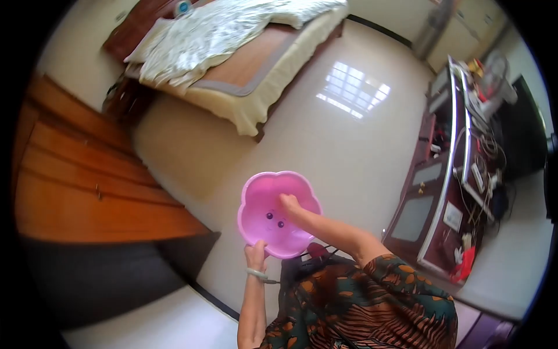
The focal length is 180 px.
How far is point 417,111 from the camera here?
4.656 ft

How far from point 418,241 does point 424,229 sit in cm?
6.8

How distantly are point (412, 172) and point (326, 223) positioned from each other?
1.135 meters

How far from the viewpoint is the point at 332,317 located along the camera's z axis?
0.205 m

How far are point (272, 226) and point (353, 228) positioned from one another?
0.322m

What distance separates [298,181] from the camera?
22.95 inches

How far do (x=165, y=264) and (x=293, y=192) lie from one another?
1118 millimetres

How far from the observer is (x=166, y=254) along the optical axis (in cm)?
97.5

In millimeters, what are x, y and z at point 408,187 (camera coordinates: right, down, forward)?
(869, 70, 1059)

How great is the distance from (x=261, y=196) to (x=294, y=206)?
0.140 m

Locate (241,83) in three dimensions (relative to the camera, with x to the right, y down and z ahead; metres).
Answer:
(-0.252, -0.523, 0.866)

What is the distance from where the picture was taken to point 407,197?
101.3cm

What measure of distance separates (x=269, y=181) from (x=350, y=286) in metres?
0.416

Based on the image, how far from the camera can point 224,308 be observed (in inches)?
42.60

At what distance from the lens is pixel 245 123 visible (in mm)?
1048

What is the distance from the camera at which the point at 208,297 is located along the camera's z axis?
113.2 cm

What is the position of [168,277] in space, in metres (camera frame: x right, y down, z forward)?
(-0.861, 0.723, 0.934)

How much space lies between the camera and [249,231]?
1.851 feet
